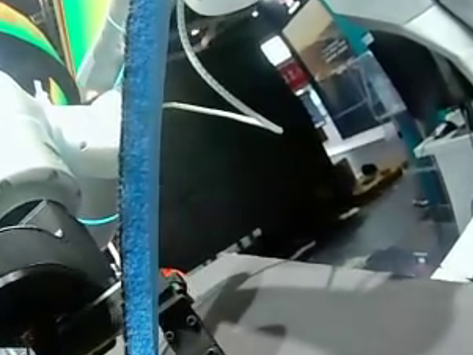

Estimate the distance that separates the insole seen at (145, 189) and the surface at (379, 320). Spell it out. Thirty-two centimetres.
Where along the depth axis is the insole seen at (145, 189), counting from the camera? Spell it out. Seven centimetres.
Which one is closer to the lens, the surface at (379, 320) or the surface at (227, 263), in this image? The surface at (379, 320).
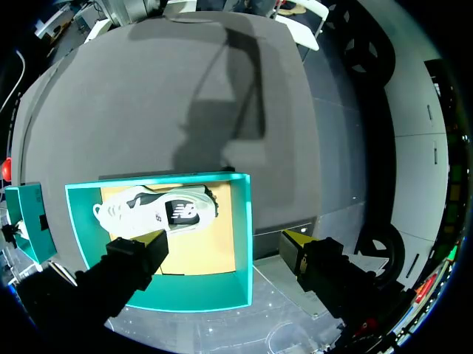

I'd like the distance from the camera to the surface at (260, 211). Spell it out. Forty centimetres.
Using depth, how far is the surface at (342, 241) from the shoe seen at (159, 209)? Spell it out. Two hundred six centimetres.
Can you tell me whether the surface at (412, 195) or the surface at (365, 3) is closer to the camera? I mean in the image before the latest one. The surface at (365, 3).
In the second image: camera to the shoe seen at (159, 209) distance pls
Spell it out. Twenty-six centimetres.
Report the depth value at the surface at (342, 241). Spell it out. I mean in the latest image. One hundred forty-three centimetres.
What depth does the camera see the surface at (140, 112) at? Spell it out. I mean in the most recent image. Thirty-three centimetres.
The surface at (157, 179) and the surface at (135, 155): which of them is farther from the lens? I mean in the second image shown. The surface at (135, 155).
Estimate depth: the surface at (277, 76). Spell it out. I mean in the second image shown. Thirty-nine centimetres.
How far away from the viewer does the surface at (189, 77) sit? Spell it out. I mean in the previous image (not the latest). Two hundred fifty-six centimetres.
